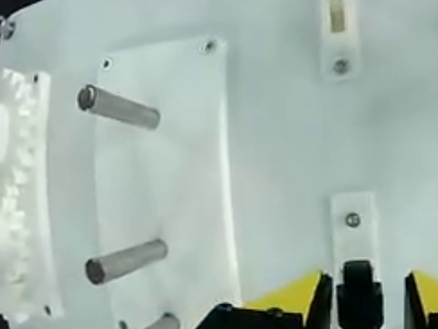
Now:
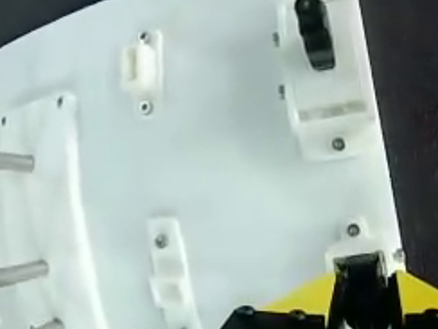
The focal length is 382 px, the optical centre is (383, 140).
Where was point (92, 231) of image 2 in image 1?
[242, 205]
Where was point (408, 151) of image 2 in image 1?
out of view
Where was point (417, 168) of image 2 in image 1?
out of view
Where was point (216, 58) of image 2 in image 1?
[422, 27]
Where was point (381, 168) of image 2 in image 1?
out of view
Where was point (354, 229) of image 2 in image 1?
out of view
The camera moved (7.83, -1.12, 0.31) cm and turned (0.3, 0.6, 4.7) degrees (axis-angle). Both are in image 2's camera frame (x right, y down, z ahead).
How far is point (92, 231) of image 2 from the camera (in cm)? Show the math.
Same point in image 1: (242, 205)
Lens distortion: too large to triangulate
Depth: about 13.0 cm
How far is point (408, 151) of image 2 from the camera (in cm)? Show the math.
Same point in image 1: out of view, so can't triangulate
Depth: about 15.3 cm
